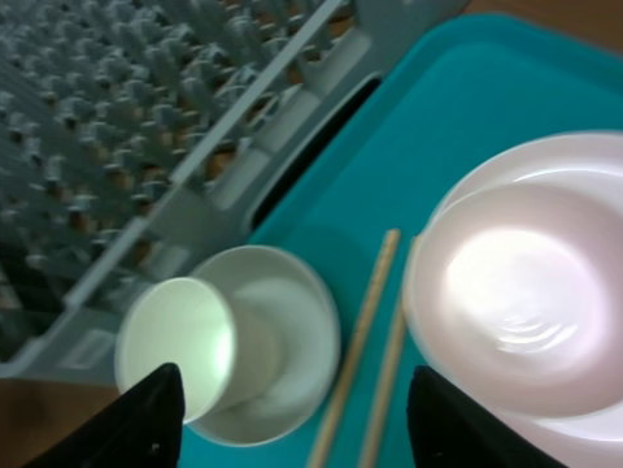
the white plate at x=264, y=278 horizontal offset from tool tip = 2.3 cm left.
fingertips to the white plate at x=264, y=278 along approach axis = 19.2 cm.
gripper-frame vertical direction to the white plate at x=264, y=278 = Down.
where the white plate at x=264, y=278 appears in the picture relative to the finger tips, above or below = Above.
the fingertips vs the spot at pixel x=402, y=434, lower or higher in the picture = Higher.
